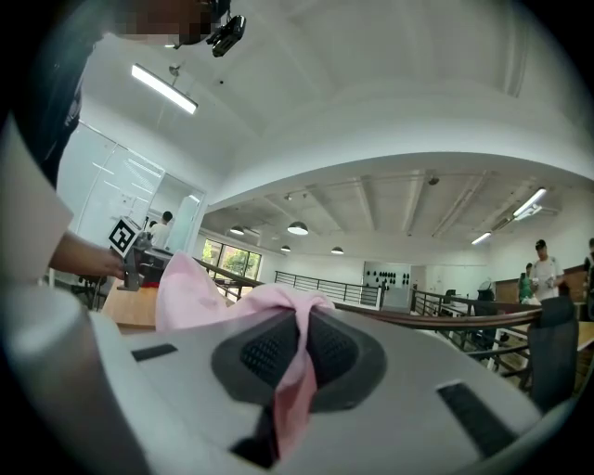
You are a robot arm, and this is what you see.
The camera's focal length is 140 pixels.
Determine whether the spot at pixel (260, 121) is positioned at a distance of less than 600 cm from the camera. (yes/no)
yes

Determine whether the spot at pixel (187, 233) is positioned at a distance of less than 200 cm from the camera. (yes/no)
no

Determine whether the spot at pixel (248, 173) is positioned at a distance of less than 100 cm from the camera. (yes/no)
no

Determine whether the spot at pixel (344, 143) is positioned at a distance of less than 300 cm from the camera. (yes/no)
yes

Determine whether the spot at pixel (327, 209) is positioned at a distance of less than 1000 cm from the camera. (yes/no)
yes

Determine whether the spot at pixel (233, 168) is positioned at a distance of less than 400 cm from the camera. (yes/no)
yes

